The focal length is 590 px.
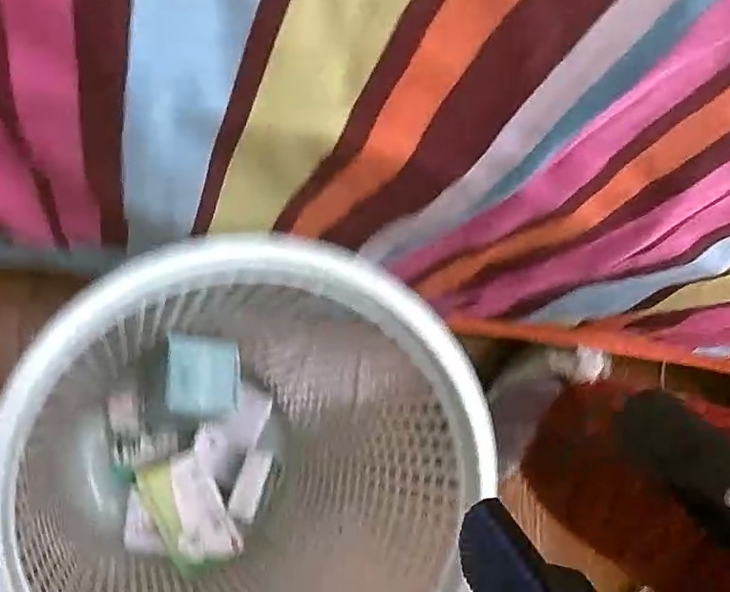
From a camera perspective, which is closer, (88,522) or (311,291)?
(311,291)

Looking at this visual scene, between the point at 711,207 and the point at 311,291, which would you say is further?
the point at 311,291

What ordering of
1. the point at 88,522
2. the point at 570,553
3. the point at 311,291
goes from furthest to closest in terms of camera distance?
the point at 570,553 → the point at 88,522 → the point at 311,291

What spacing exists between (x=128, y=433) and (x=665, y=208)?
1.253ft

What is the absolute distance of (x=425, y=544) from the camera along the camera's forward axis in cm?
31.1

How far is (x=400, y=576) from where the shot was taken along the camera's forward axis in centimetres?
31.3

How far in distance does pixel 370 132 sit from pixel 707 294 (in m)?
0.26

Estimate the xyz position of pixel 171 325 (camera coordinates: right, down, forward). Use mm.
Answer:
(-115, 17, 336)

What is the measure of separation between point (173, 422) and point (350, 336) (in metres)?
0.18

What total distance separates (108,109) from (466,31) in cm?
10.7

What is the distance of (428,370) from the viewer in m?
0.30

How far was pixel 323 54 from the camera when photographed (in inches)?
6.01

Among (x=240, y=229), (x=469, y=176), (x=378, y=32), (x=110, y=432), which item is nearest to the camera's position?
(x=378, y=32)

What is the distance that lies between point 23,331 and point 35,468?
0.20 meters

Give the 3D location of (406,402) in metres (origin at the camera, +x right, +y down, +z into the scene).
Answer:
(0.024, 0.059, 0.328)

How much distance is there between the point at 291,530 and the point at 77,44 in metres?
0.37

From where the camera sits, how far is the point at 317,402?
0.41 meters

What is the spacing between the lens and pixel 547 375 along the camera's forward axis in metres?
0.52

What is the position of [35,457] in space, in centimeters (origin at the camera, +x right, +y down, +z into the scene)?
(-15.2, 7.5, 23.6)

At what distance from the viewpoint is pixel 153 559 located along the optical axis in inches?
15.81

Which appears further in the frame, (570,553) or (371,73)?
(570,553)

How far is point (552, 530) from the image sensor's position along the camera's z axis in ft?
1.95

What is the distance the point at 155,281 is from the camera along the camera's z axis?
9.24 inches
